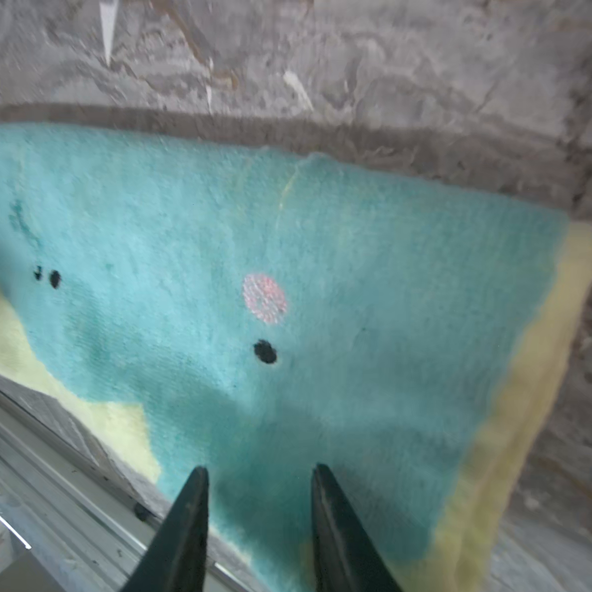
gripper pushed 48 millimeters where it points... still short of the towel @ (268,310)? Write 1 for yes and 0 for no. 0
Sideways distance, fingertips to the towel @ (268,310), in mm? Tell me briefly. 3 millimeters right, more or less.
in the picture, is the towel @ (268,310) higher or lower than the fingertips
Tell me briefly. In the picture, the towel @ (268,310) appears higher than the fingertips.
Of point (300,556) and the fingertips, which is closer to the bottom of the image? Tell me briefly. Point (300,556) is closer to the bottom edge than the fingertips.
